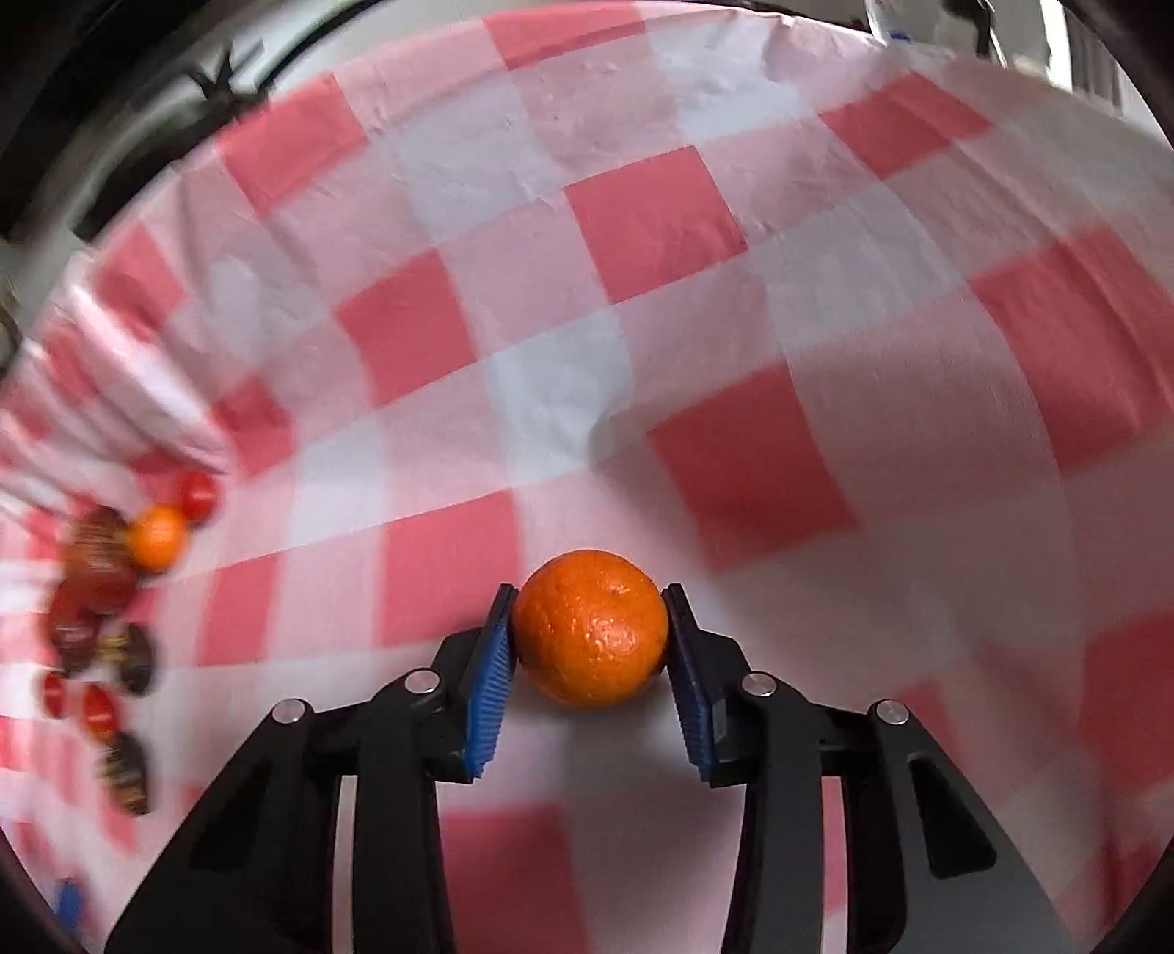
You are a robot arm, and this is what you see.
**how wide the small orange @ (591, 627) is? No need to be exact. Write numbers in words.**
thirty-seven millimetres

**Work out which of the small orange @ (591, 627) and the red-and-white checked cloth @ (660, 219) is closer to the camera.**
the small orange

